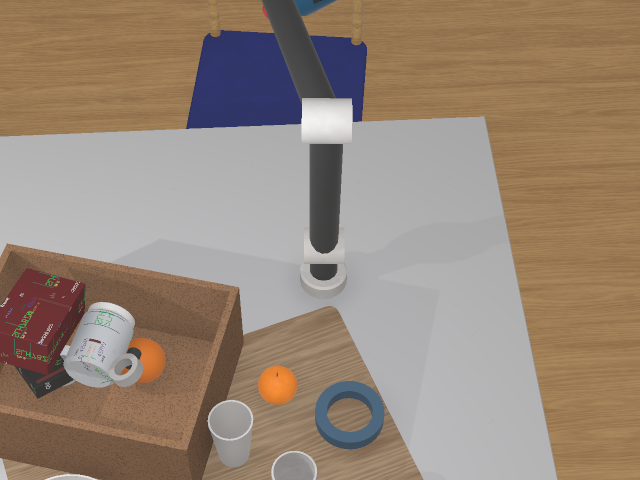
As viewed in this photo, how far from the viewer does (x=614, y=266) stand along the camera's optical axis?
127.46 inches

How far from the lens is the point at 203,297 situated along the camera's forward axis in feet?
6.271

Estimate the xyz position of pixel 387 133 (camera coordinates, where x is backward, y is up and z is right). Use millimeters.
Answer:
(-2320, 213, 135)

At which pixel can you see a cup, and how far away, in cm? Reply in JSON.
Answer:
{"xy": [231, 426], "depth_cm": 187.3}

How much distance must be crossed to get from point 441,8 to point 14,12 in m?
1.416

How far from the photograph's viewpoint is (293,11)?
179.5cm

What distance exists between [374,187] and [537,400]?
0.533 meters

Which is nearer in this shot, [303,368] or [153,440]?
[153,440]

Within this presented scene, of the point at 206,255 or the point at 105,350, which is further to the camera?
the point at 206,255

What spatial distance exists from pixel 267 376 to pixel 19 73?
2.098 meters

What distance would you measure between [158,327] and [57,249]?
0.891 ft

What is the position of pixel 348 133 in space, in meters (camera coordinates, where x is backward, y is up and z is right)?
(-1.604, 0.147, 0.039)

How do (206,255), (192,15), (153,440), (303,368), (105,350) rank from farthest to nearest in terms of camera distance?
1. (192,15)
2. (206,255)
3. (303,368)
4. (105,350)
5. (153,440)

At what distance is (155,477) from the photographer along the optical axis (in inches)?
71.28

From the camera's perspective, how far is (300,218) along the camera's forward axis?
218.8cm

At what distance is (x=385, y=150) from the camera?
229.3 cm

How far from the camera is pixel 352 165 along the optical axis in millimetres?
2268

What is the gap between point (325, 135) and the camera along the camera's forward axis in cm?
160.7
